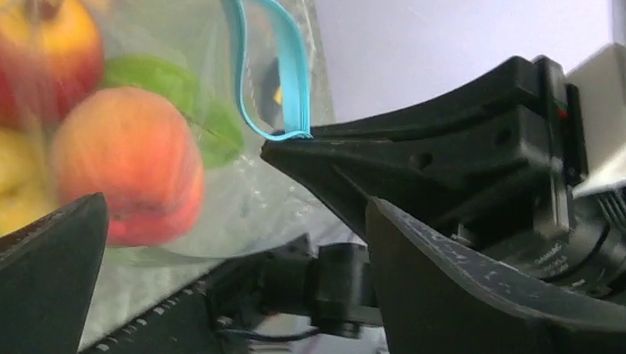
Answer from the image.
Question: Estimate the distance from the camera to the surface at <60, 274>.
Answer: 0.109 m.

Question: What's the camera's distance to the surface at <253, 266>?
Answer: 0.514 m.

Question: Which is closer: the surface at <10, 135>, the surface at <388, 331>?
Answer: The surface at <388, 331>.

